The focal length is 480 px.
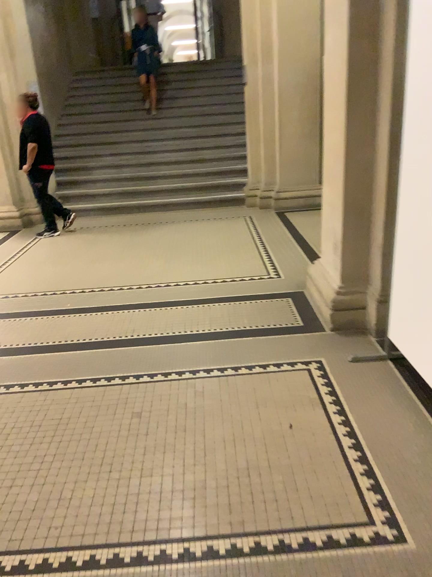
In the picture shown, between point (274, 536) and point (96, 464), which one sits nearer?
point (274, 536)

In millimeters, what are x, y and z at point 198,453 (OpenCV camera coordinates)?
(-73, 732, 2061)

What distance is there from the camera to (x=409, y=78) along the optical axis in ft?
6.80

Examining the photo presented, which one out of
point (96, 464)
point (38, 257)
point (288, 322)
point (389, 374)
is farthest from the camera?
point (38, 257)

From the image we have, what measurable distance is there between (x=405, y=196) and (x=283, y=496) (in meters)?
1.44

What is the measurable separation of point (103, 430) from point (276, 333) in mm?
1275

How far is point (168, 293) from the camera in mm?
3789

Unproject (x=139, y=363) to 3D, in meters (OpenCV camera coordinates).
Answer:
(-0.44, 0.47, 2.79)

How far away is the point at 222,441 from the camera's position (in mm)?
2119

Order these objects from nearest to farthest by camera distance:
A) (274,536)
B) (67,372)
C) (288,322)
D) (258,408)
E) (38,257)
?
(274,536) < (258,408) < (67,372) < (288,322) < (38,257)

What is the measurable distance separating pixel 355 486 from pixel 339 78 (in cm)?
212

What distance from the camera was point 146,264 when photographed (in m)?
4.52

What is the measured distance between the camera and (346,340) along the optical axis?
2.90 m

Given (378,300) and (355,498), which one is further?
(378,300)

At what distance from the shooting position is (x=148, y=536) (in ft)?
5.55

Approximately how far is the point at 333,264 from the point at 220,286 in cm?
102

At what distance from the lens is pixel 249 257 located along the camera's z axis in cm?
457

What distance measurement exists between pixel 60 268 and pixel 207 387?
2.48 meters

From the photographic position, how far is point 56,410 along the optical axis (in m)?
2.40

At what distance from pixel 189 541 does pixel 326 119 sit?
2344 mm

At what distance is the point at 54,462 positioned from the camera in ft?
6.77

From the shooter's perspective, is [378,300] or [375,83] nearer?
[375,83]

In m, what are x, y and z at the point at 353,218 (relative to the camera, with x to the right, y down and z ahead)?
(0.86, -0.39, 2.98)
